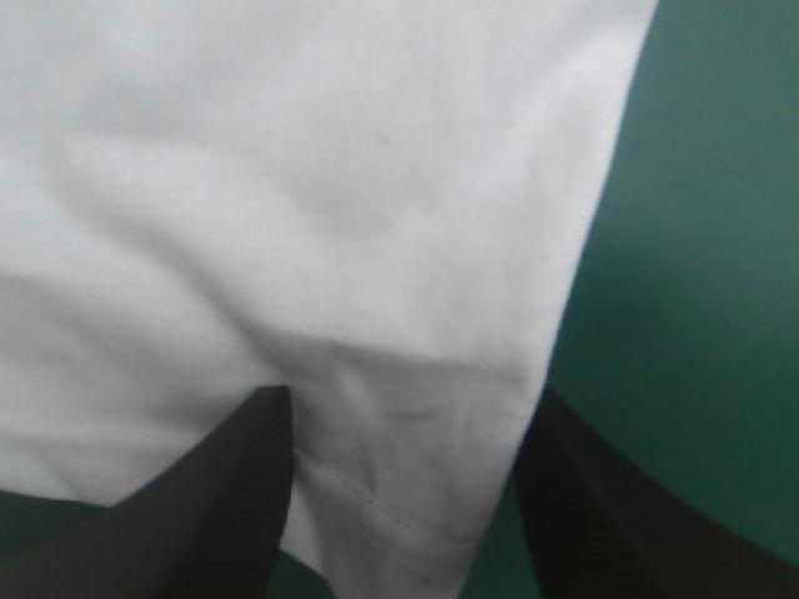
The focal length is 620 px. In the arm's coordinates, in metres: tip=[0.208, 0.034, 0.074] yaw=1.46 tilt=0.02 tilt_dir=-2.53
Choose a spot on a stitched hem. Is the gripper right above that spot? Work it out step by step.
Stitched hem: pixel (388, 506)
Where the gripper would land: (405, 432)
Gap right in the picture: about -0.004 m
Gap up in the picture: about -0.013 m
Picture right, in the arm's axes = (cos(yaw), sin(yaw)) = (cos(1.46), sin(1.46)) = (0.111, 0.994)
Picture up, in the arm's axes = (-sin(yaw), cos(yaw)) = (-0.994, 0.111)
Move = gap right * picture right + gap up * picture up = -0.004 * (0.111, 0.994) + (-0.013) * (-0.994, 0.111) = (0.012, -0.005) m
New position = tip + move = (0.208, 0.034) + (0.012, -0.005) = (0.220, 0.029) m
Distance to move = sqrt(0.012^2 + (-0.005)^2) = 0.013 m
Lined up (within 0.02 m)? 0.013 < 0.02, so yes
